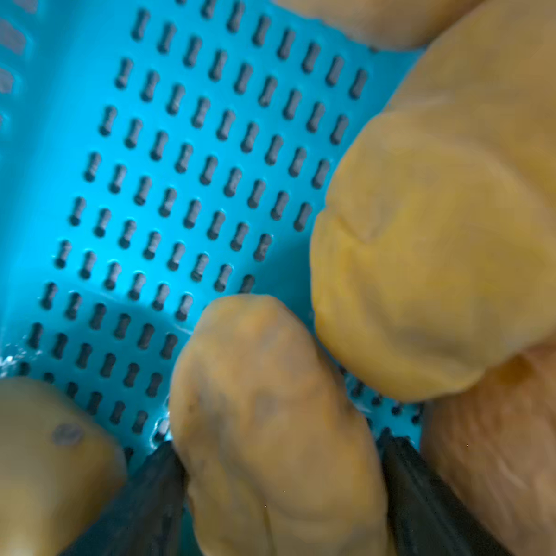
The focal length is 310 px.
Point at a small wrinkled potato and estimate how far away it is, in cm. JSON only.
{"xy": [271, 385], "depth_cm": 6.7}
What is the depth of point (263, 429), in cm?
6.4
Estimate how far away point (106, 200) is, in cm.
10.5
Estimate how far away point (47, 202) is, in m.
0.10
